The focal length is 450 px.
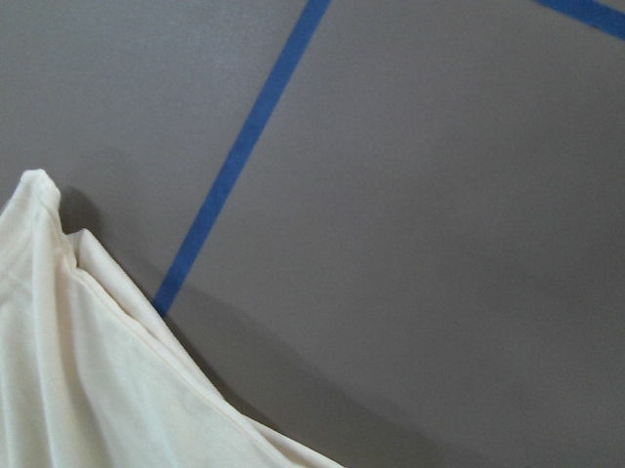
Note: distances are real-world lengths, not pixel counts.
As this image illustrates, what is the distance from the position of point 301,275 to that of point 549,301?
4.26 inches

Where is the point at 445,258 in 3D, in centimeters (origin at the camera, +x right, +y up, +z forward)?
(5.8, -1.2, 19.9)

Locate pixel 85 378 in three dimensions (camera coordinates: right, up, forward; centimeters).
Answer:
(-11.2, -7.2, 22.1)

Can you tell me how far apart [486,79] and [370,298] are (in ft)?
0.358

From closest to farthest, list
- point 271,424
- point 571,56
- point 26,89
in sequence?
point 571,56, point 271,424, point 26,89

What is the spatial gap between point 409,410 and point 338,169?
0.114m

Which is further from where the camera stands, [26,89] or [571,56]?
[26,89]

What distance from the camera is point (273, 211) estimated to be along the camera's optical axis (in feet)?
0.708

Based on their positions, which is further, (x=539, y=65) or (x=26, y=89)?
(x=26, y=89)

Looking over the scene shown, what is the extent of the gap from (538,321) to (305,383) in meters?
0.107

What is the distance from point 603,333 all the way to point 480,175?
0.271ft

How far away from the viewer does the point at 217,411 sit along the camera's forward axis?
7.90 inches

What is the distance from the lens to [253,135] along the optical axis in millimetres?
218

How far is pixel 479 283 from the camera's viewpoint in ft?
0.645

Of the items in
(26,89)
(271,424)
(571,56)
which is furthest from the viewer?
(26,89)

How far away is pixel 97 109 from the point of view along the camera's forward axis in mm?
236

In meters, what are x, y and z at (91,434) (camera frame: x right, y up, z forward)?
(-0.105, -0.096, 0.213)

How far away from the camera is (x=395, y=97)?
8.02 inches

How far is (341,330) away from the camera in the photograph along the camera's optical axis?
20.9 cm

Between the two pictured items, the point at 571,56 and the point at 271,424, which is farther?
the point at 271,424

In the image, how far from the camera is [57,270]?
0.747 ft

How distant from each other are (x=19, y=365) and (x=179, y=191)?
0.121 meters

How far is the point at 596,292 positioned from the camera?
187 millimetres
